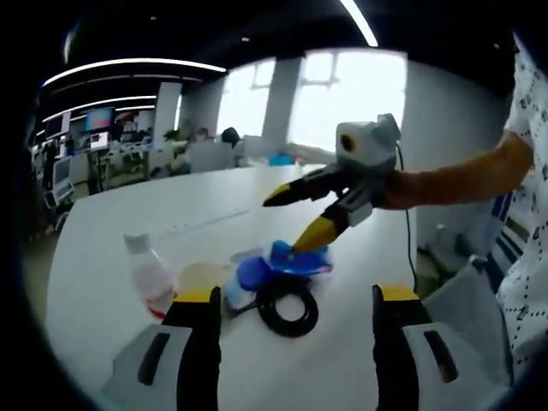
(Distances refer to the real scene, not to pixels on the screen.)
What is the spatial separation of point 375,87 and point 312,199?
8.375 ft

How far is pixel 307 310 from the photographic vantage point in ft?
0.93

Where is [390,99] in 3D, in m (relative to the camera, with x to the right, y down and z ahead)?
(1.298, -1.459, 1.793)

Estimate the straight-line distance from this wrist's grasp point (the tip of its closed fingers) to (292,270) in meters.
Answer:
0.22

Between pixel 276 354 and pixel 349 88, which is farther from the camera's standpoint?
pixel 349 88

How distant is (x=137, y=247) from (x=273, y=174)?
113.8 centimetres

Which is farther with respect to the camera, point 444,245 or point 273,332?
point 444,245

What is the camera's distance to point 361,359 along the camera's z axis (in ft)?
0.65

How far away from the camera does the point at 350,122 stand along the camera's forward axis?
0.652 ft

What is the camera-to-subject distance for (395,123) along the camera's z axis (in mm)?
179

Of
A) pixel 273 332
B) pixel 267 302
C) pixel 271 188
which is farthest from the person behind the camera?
pixel 271 188

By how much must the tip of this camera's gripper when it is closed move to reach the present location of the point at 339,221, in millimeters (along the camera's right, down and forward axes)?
(52, -40, 59)

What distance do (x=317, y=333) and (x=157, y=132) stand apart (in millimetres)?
5825

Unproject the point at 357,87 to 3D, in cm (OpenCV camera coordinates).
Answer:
(92.4, -173.6, 200.8)

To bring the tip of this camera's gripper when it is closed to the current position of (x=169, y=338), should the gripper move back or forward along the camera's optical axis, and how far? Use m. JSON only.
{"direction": "back", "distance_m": 0.079}

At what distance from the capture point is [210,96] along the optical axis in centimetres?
385.0

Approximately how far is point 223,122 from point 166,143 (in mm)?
1786

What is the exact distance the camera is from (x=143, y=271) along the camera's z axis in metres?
0.13

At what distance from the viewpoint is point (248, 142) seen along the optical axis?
1920mm

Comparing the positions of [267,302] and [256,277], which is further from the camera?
[256,277]

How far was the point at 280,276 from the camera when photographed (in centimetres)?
32.5

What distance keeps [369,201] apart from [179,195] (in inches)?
28.67

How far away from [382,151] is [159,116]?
5.83m

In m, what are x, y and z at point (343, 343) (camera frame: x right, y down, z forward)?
(0.084, 0.215, 0.228)

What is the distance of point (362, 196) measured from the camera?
0.20 meters

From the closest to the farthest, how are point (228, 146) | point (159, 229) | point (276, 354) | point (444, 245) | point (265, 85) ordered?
point (276, 354), point (159, 229), point (444, 245), point (228, 146), point (265, 85)

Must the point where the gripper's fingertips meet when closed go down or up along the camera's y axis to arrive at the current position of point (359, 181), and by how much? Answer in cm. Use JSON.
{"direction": "up", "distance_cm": 8.8}
